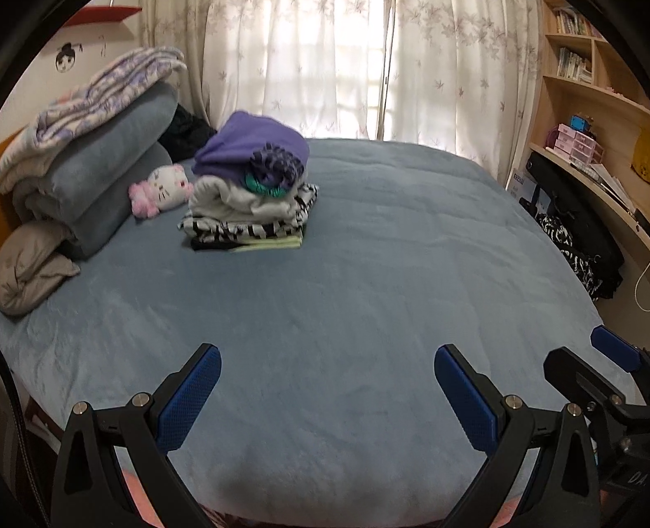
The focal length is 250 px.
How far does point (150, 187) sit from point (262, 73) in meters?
0.921

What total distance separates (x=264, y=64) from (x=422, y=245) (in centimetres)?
125.6

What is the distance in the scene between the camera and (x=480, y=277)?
56.7 cm

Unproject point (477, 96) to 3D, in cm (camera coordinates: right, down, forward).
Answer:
(82.1, -91.8, 96.7)

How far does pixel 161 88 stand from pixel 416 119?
1252 millimetres

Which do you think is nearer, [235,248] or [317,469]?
[317,469]

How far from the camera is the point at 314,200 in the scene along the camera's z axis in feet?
2.456

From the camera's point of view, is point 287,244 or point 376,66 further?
point 376,66

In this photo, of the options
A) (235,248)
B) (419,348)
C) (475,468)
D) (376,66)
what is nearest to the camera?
(475,468)

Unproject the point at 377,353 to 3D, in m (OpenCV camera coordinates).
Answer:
(0.093, 0.156, 0.421)

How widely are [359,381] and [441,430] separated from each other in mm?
165

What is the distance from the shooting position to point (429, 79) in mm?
1011

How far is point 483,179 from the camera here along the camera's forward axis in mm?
1025

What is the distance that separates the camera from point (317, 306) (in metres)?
0.496

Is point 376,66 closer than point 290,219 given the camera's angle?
No

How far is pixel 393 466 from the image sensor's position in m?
0.278

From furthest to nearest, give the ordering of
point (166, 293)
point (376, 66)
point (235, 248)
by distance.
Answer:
point (376, 66) → point (235, 248) → point (166, 293)

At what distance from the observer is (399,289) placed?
0.529 meters

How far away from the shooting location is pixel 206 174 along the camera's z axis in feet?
1.615

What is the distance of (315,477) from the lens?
10.58 inches

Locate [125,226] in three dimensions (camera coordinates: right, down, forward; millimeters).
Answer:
(-704, -142, 694)

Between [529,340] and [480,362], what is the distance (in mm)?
173

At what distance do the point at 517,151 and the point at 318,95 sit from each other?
3.974 feet
